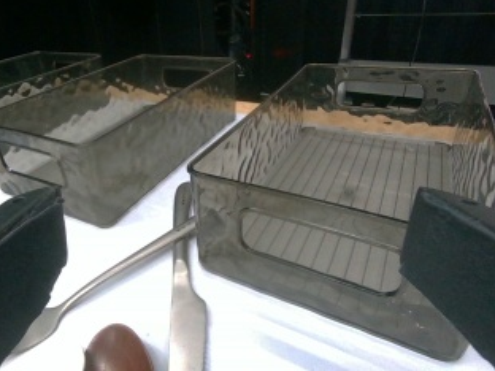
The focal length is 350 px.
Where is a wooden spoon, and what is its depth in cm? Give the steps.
Pixel: (115, 352)
Edge pixels: (89, 347), (143, 347)
Apparent size = 143 - 89 = 54 px
Real size ≈ 2.7 cm
Depth = focal length · real size / apparent size = 350 · 2.7 / 54 = 17.5 cm
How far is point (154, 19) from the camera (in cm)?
168.6
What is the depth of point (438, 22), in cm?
149.5
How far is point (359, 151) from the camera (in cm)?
35.4
